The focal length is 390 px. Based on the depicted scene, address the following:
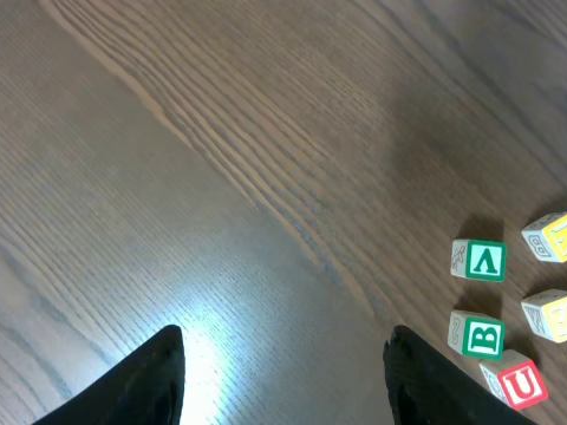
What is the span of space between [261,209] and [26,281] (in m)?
0.227

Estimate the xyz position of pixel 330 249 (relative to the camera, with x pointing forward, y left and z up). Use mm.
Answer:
(334, -40, -32)

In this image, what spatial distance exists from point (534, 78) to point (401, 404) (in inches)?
13.96

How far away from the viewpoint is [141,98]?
356 mm

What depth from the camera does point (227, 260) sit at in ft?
1.111

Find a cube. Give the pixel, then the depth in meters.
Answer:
(481, 259), 0.297 meters

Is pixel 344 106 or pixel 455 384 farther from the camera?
pixel 344 106

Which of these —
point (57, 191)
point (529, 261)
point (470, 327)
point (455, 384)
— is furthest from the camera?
point (57, 191)

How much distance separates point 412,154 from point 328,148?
73 millimetres

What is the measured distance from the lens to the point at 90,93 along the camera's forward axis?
14.14 inches

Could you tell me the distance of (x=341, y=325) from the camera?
0.329 m

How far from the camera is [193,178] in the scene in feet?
1.137

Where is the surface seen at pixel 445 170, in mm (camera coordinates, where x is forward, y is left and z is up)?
(334, -141, 36)

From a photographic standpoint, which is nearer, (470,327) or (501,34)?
(470,327)

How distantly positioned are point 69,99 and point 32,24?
88 millimetres

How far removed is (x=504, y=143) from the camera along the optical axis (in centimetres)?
33.2

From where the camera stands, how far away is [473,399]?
0.200ft

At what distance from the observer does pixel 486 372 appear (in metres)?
0.310
